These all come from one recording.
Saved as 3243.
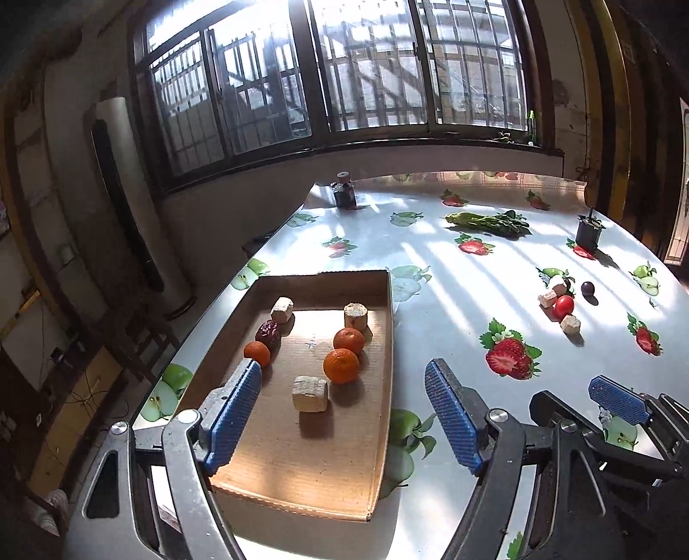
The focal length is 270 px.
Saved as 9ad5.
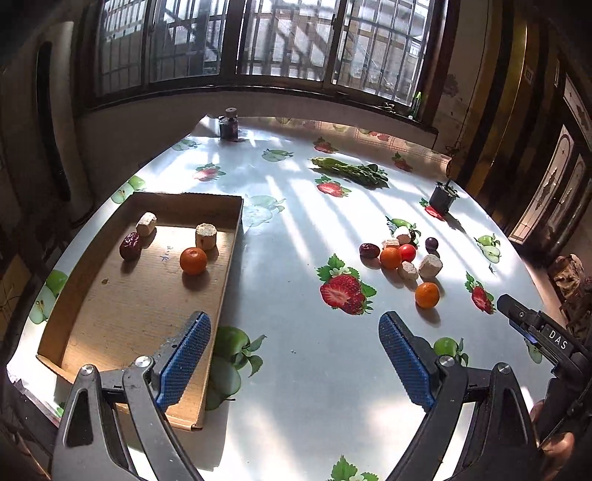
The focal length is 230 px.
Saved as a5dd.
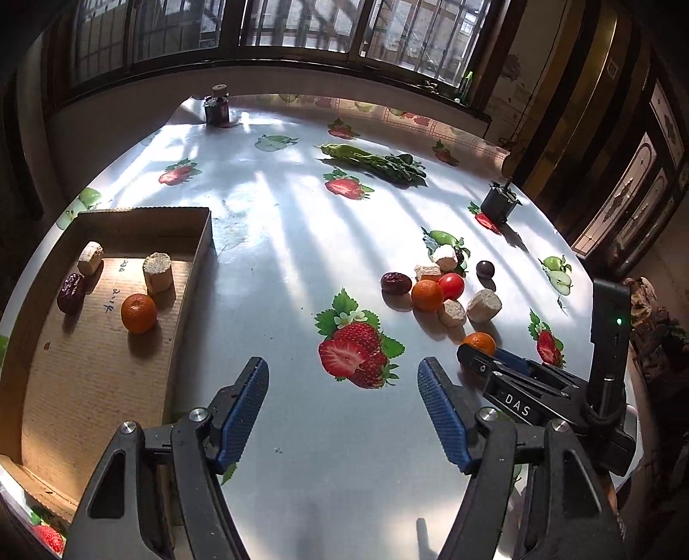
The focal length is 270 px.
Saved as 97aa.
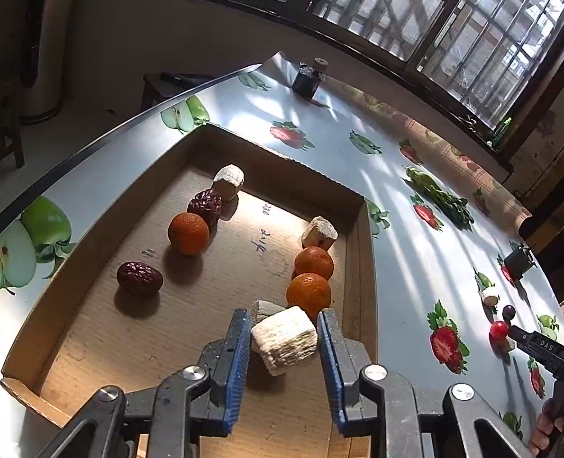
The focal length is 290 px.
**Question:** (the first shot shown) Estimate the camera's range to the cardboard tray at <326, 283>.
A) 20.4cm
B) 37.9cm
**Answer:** B) 37.9cm

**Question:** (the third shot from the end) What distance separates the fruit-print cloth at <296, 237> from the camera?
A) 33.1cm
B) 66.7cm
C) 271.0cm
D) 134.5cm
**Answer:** A) 33.1cm

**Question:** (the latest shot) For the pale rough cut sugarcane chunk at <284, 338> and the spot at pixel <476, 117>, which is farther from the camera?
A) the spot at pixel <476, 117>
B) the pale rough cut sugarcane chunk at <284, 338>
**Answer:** A) the spot at pixel <476, 117>

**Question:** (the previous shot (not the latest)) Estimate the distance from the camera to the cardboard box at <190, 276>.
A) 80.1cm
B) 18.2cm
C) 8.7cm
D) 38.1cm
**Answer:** B) 18.2cm

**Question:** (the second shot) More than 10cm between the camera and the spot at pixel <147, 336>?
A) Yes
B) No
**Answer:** A) Yes

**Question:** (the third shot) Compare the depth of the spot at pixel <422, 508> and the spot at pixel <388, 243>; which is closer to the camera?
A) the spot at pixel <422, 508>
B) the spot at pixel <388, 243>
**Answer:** A) the spot at pixel <422, 508>

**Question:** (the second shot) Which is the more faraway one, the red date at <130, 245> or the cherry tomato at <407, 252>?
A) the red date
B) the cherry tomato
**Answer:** B) the cherry tomato

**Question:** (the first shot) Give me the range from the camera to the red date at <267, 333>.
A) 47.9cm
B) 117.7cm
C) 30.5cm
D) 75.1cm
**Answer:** C) 30.5cm

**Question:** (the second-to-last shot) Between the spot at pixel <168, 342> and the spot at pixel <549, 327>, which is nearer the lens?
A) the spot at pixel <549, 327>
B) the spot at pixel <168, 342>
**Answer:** B) the spot at pixel <168, 342>

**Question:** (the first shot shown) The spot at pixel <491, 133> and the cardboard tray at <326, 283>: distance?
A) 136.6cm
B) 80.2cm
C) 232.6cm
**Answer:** A) 136.6cm

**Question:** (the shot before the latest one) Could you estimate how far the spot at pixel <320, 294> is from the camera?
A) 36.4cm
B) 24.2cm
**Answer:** B) 24.2cm

